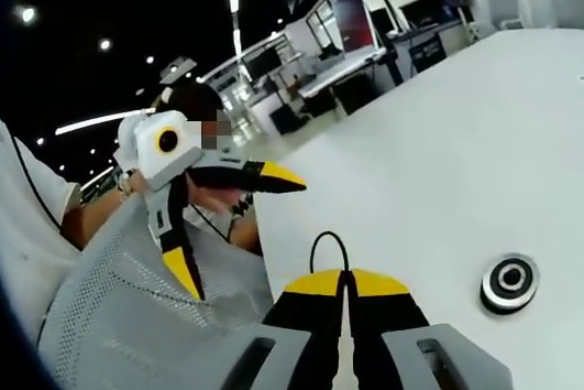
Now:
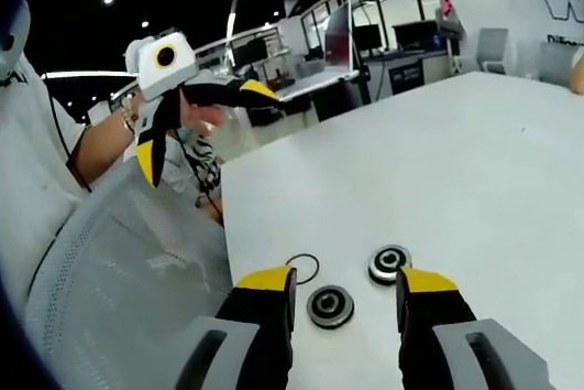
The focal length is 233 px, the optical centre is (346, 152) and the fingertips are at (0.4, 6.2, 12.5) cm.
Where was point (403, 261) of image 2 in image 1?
[530, 277]
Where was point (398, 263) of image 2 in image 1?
[524, 282]
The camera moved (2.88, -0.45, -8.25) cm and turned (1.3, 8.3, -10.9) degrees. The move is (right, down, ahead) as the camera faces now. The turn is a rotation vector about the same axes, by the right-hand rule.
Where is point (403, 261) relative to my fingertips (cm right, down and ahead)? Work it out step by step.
In image 1: (530, 277)
Lens distortion: too large to triangulate
Depth by eye ≈ 19.6 cm
Right of the camera ≈ 5.2 cm
Down from the camera ≈ 10.2 cm
From the fingertips = (right, down, depth) - fingertips = (5.2, 10.2, 19.6) - (0.4, 6.2, 12.5) = (4.8, 4.0, 7.1) cm
Between the fingers? no
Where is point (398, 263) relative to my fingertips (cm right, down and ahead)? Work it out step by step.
In image 1: (524, 282)
Lens distortion: too large to triangulate
Depth by eye ≈ 19.6 cm
Right of the camera ≈ 4.8 cm
Down from the camera ≈ 10.4 cm
From the fingertips = (right, down, depth) - fingertips = (4.8, 10.4, 19.6) - (0.4, 6.2, 12.5) = (4.4, 4.2, 7.1) cm
Between the fingers? no
